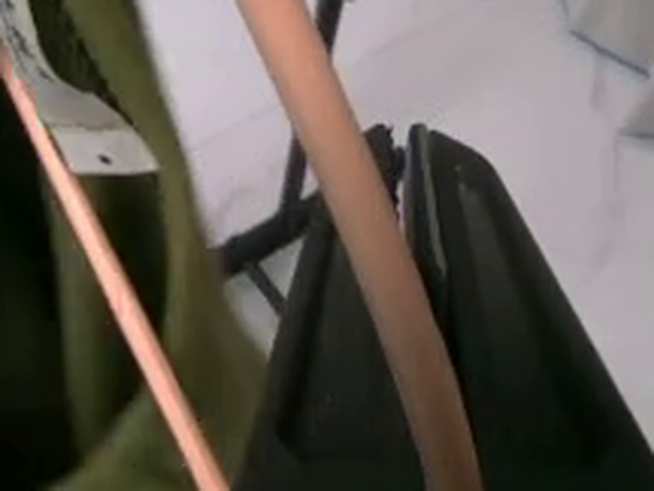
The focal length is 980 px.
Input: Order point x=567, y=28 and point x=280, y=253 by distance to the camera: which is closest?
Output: Point x=280, y=253
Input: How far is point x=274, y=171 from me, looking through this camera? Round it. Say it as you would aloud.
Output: Four feet
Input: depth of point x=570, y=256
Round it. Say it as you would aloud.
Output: Four feet
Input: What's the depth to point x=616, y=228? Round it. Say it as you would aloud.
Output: Five feet
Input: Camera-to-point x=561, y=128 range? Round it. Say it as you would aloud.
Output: Five feet
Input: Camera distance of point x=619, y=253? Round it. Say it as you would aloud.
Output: Four feet
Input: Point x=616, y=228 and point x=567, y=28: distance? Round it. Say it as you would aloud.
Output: One foot
